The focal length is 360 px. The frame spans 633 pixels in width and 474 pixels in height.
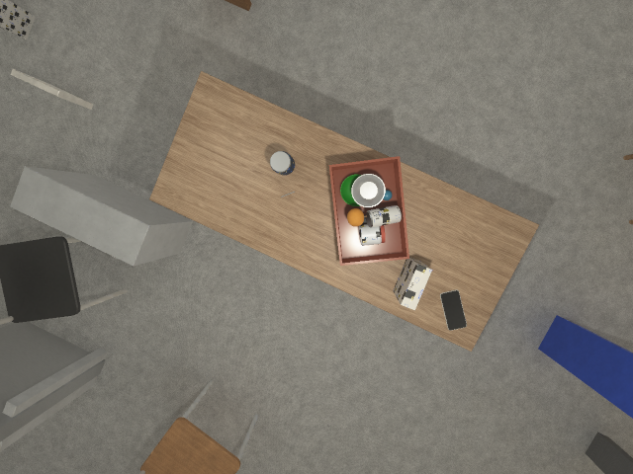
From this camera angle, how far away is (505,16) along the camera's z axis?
210.0cm

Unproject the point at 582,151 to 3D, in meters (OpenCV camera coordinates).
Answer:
(1.564, -0.504, 2.128)

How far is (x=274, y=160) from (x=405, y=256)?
0.612 meters

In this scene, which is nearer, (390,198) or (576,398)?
(390,198)

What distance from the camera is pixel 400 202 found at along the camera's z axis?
1.376 metres

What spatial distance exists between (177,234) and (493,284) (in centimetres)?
174.4

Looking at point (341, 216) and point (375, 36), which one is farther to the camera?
point (375, 36)

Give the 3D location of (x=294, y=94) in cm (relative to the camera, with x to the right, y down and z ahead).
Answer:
(-13.7, -88.3, 223.2)

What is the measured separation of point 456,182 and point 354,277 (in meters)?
1.113

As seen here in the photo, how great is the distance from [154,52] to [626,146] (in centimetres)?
290.3

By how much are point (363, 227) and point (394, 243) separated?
0.161m

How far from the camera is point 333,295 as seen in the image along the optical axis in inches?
91.24

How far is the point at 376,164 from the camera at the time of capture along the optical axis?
142.5 centimetres

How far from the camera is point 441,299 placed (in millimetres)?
1461

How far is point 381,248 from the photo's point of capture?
4.817 feet

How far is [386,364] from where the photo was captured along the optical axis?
2328mm

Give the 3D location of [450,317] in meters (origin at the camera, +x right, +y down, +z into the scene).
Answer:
(0.543, 0.327, 1.464)

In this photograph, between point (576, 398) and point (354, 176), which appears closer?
point (354, 176)

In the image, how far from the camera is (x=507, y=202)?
2.185 metres

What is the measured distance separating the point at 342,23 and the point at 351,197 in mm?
1342

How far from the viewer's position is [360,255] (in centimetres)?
147.7
